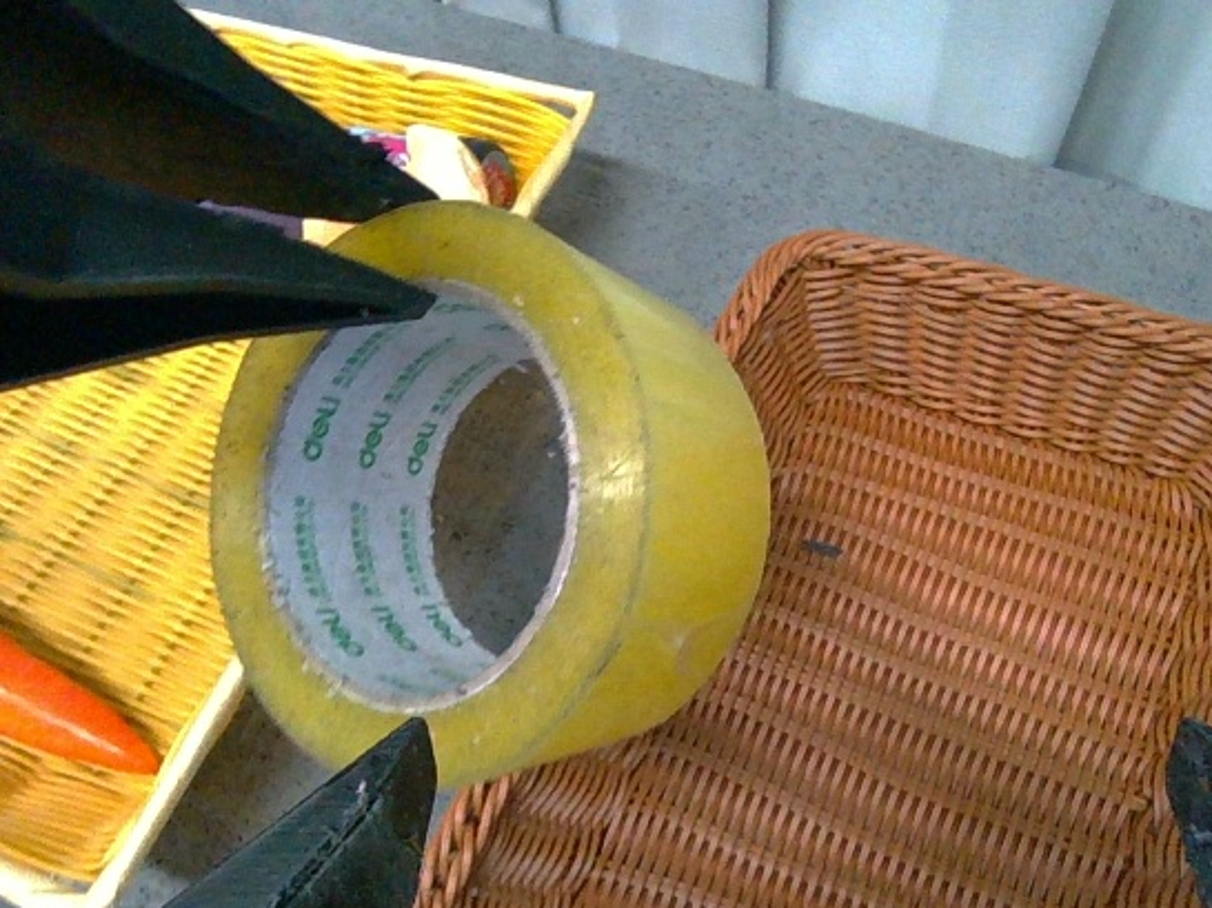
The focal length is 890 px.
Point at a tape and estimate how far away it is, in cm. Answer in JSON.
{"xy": [407, 520], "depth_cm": 21.4}
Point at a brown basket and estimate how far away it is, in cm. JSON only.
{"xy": [1077, 520], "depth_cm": 35.8}
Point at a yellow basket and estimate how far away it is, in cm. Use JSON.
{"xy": [105, 449], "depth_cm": 41.1}
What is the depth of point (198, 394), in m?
0.422
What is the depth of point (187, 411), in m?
0.417
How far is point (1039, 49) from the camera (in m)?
0.428
